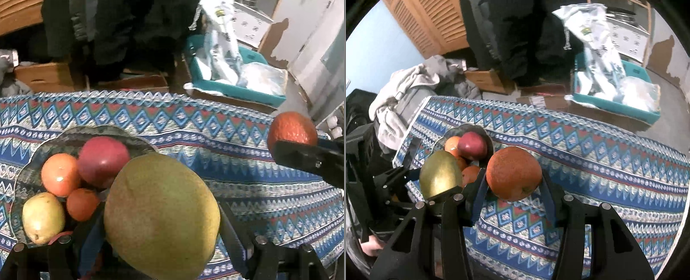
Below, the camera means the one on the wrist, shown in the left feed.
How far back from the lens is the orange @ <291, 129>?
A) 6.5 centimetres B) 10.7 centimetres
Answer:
B
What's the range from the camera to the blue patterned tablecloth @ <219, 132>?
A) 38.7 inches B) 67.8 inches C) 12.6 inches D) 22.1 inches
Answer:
C
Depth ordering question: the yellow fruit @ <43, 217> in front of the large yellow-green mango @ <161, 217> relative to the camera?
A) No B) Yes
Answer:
A
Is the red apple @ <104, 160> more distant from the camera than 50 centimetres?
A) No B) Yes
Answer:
A
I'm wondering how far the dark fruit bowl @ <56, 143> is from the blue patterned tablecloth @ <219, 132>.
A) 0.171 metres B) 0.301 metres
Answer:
B
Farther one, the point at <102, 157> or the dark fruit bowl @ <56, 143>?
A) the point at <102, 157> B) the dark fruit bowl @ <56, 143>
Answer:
B
